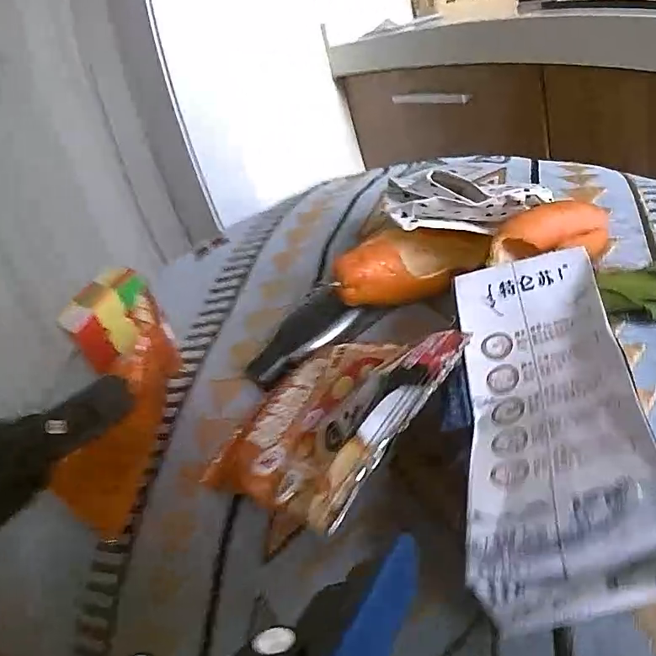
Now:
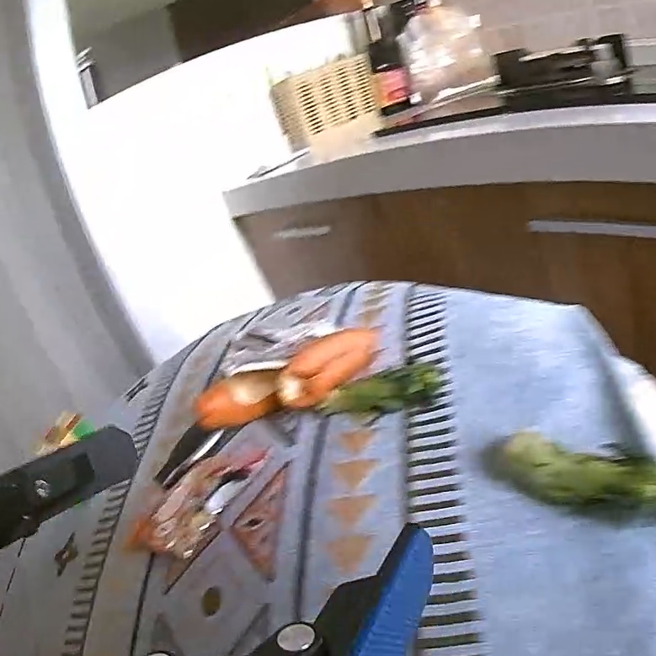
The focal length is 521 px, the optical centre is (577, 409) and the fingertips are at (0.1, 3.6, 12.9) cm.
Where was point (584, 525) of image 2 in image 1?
out of view
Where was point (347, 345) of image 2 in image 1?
[588, 220]
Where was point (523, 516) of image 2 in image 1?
out of view
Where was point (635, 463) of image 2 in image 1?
out of view
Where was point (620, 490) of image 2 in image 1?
out of view
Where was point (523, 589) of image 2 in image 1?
out of view
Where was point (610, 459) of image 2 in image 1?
out of view
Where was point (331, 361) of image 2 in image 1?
[573, 235]
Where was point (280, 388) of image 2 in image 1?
[490, 259]
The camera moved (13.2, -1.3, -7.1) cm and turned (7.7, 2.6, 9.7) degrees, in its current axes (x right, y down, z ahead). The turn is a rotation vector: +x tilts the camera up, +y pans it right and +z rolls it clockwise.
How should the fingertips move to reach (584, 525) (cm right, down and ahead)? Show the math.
In image 1: out of view, so can't triangulate
Depth by eye ~ 22.8 cm
Right of the camera = (x - centre x) * depth / focal length = (584 - 577) * 22.8 / 521 = 0.3 cm
Down from the camera = (y - centre y) * depth / focal length = (525 - 409) * 22.8 / 521 = 5.1 cm
Offset = (right, down, depth) - fingertips = (0.3, 5.1, 22.8) - (0.1, 3.6, 12.9) = (0.2, 1.5, 9.9) cm
Between the fingers? no
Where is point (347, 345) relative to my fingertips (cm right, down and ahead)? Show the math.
In image 1: (588, 220)
Lens distortion: too large to triangulate
Depth by eye ~ 31.5 cm
Right of the camera ~ -15.0 cm
Down from the camera ~ -4.2 cm
Offset = (right, down, depth) - fingertips = (-15.0, -4.2, 31.5) - (0.1, 3.6, 12.9) = (-15.1, -7.8, 18.6) cm
Between the fingers? no
